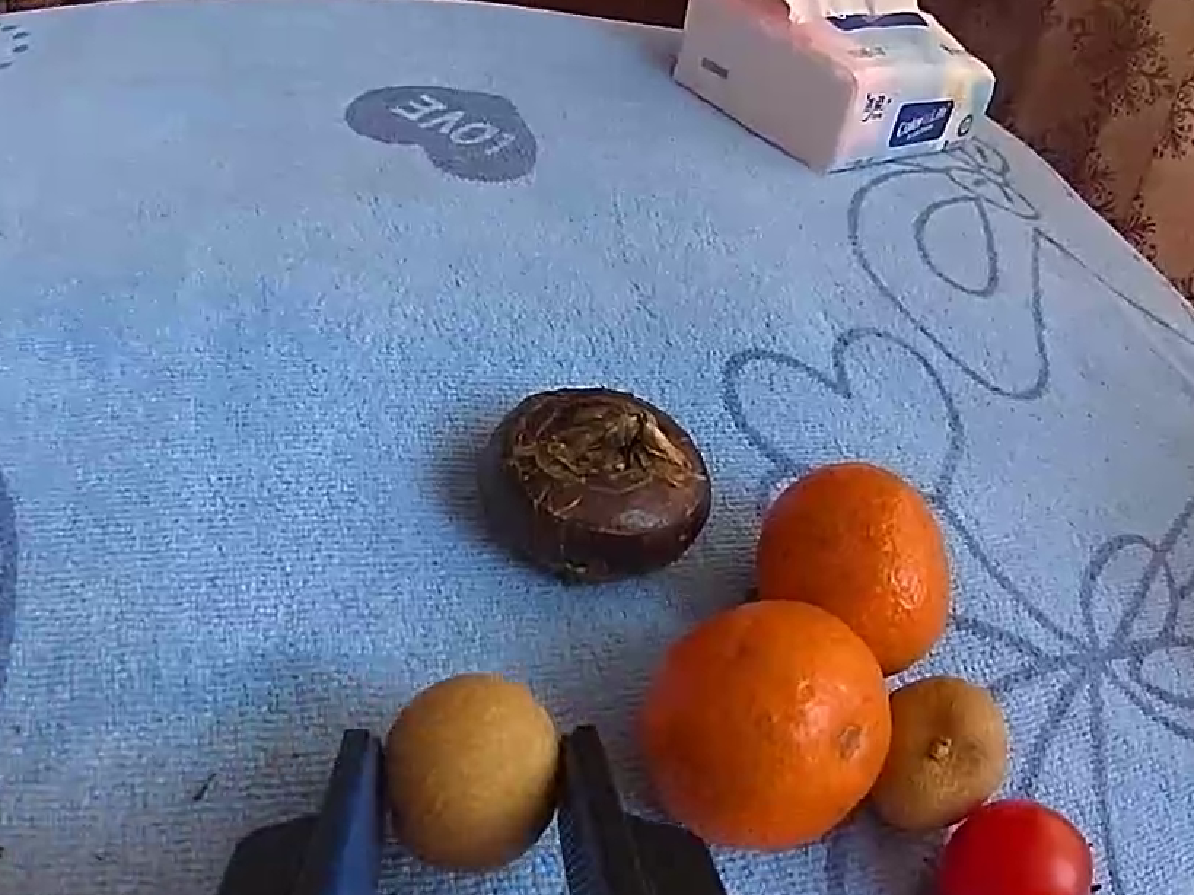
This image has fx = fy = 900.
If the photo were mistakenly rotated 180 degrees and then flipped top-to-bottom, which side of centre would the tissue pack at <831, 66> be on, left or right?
Left.
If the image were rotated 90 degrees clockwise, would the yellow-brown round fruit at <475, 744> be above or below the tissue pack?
Above.
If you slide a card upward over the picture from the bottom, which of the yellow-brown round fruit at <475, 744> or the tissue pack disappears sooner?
The yellow-brown round fruit.
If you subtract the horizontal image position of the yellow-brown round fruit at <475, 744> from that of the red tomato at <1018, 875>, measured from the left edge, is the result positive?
Yes.
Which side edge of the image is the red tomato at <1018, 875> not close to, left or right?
Left.
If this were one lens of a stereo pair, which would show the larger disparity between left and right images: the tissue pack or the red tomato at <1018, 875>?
The red tomato.
